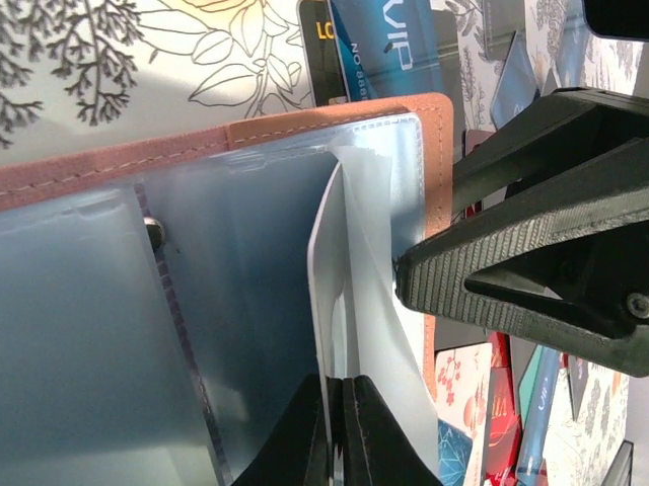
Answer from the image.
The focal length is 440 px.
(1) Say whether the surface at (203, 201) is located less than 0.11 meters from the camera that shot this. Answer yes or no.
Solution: Yes.
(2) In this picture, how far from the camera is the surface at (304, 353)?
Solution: Maybe 10.7 centimeters.
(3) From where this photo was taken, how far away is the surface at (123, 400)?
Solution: Somewhere near 7.5 centimeters.
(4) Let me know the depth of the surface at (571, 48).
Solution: About 28.8 centimeters from the camera.
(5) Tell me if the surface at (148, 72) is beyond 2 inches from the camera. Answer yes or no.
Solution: Yes.
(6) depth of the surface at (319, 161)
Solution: Its depth is about 10.2 centimeters.
